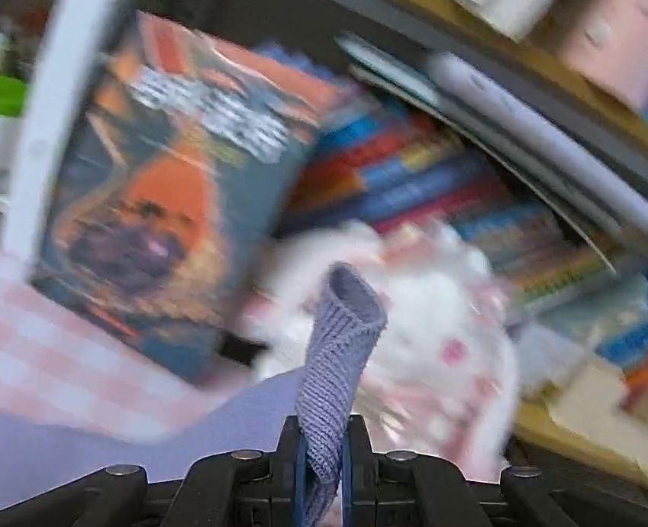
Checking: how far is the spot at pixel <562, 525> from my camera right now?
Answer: 7.1cm.
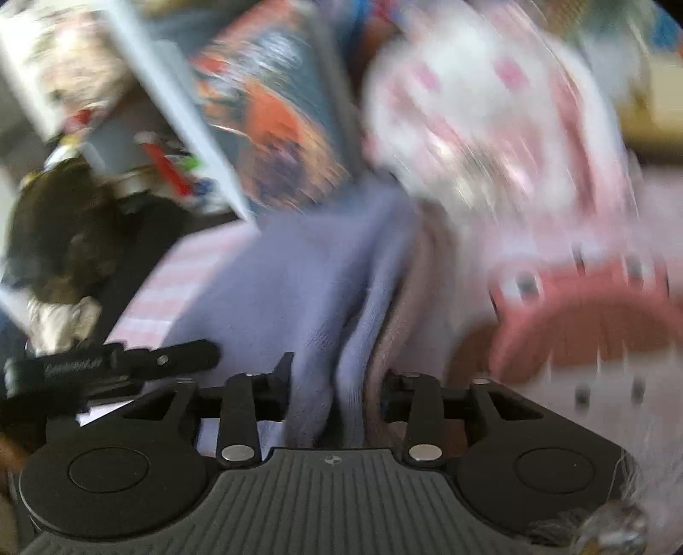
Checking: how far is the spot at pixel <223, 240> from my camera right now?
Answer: 42.1cm.
